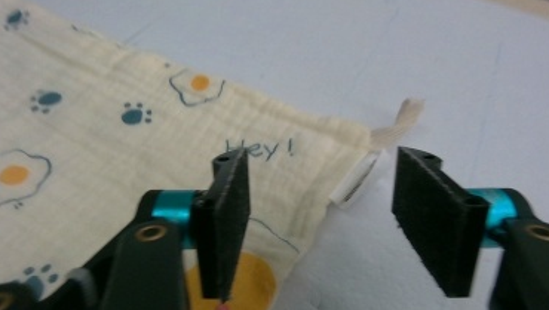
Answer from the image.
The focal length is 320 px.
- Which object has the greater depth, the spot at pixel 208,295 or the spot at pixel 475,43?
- The spot at pixel 475,43
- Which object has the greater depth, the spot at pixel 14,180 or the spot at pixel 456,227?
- The spot at pixel 14,180
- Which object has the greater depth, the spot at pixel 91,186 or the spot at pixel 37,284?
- The spot at pixel 91,186
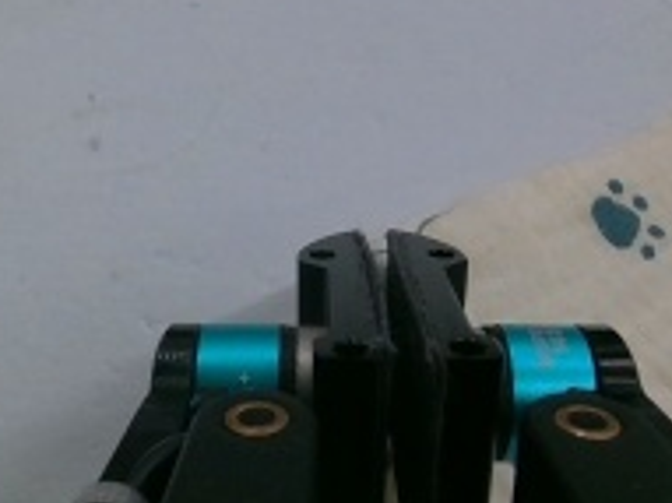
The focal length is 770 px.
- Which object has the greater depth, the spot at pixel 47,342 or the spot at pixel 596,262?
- The spot at pixel 596,262
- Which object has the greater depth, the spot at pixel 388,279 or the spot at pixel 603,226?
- The spot at pixel 603,226
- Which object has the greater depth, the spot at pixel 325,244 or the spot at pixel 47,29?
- The spot at pixel 47,29
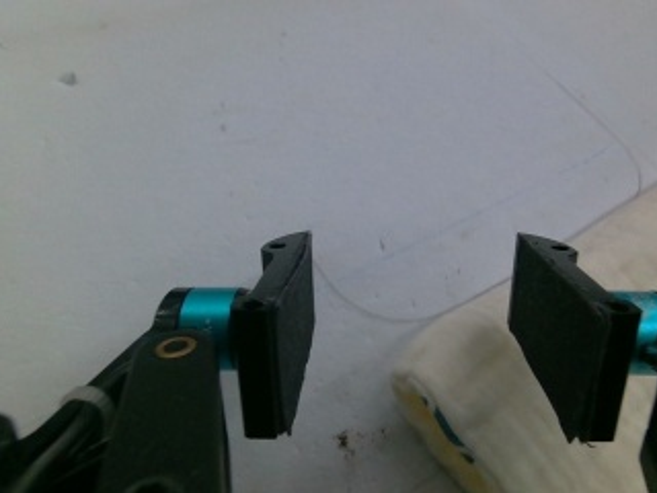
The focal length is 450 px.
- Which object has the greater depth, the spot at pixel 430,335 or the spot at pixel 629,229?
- The spot at pixel 629,229
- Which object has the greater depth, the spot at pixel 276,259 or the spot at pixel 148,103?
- The spot at pixel 148,103
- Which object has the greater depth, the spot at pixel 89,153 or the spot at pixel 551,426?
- The spot at pixel 89,153
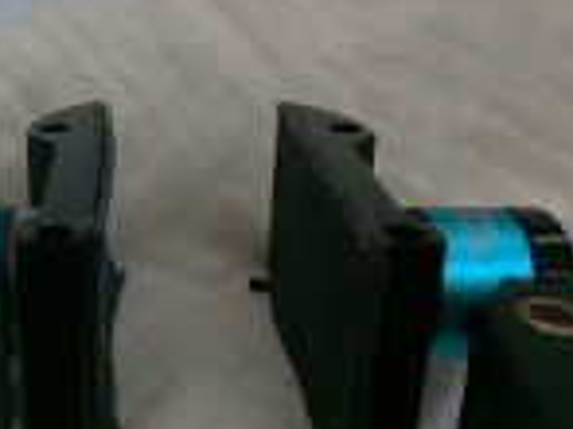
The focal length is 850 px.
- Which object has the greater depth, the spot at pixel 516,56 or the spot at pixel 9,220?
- The spot at pixel 516,56
